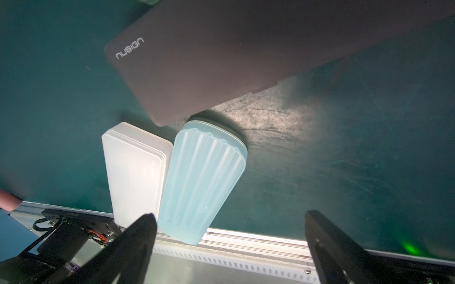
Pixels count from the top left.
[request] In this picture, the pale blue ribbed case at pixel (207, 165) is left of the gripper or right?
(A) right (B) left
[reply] (B) left
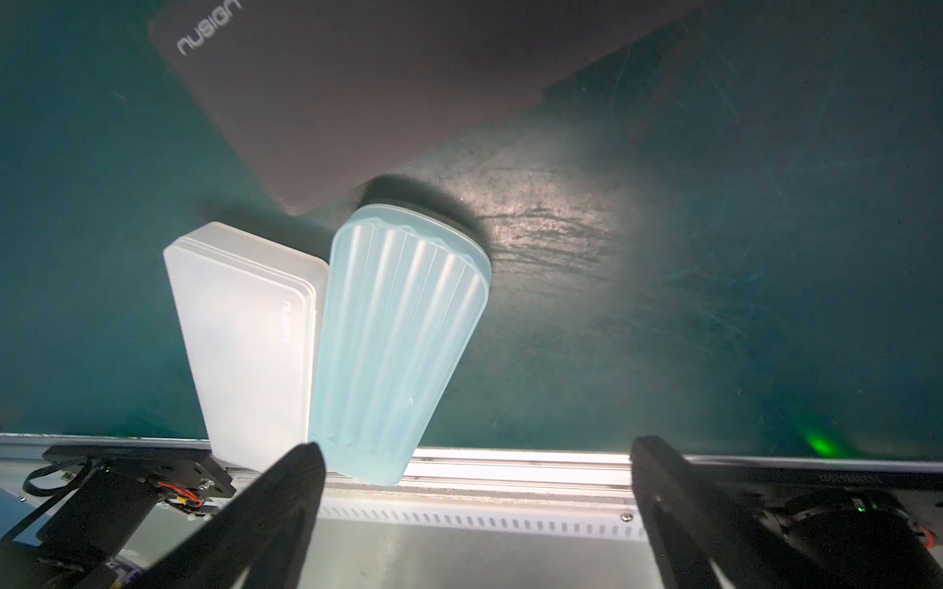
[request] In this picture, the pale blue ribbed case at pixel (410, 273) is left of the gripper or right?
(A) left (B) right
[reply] (A) left
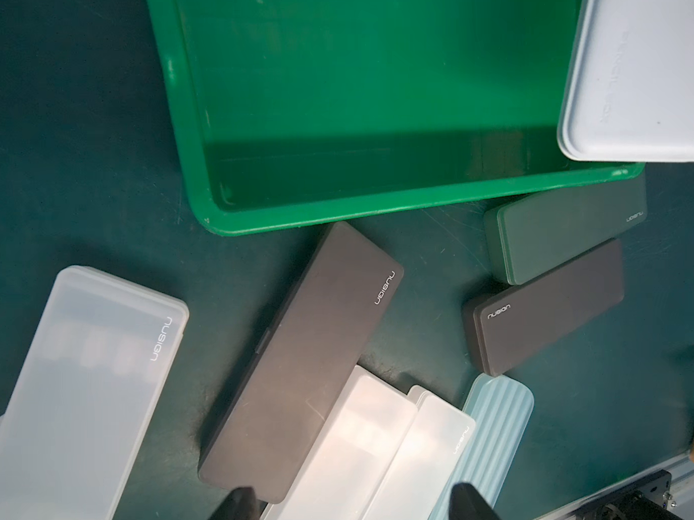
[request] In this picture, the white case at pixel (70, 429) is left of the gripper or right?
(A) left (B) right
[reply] (A) left
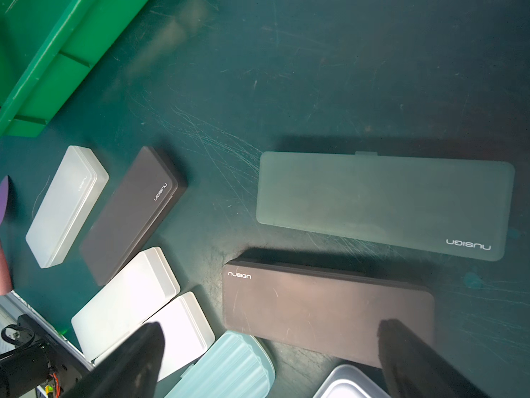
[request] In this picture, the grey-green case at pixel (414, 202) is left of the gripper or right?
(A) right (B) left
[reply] (A) right
